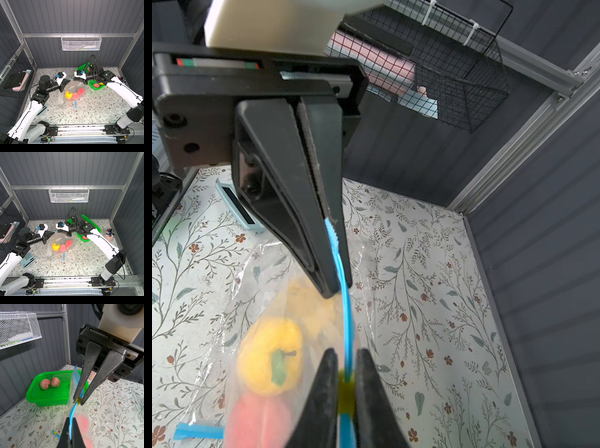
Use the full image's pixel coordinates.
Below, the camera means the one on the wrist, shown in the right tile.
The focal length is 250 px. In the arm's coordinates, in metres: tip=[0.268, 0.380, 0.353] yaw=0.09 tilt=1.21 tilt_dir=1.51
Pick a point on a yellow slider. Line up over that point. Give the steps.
Yellow slider: at (345, 387)
Spot straight below the gripper: (258, 427)
Error right in the image: about -0.005 m (as if seen from straight overhead; perspective puts the point's pixel right of the landing spot)
Error up in the image: about -0.010 m (as if seen from straight overhead; perspective puts the point's pixel above the landing spot)
Image right, in the arm's axes = (cos(yaw), sin(yaw)) = (cos(0.09), sin(0.09)) = (0.996, 0.090)
Image up, in the arm's axes = (-sin(yaw), cos(yaw)) = (-0.090, 0.996)
Move = error right * image right + error up * image up = -0.005 * (0.996, 0.090) + (-0.010) * (-0.090, 0.996) = (-0.004, -0.010) m
Goal = tip + move = (0.268, 0.380) + (-0.004, -0.010) = (0.264, 0.370) m
Length of the move = sqrt((-0.004)^2 + (-0.010)^2) = 0.011 m
Lined up to begin with (within 0.02 m)? 0.011 < 0.02, so yes
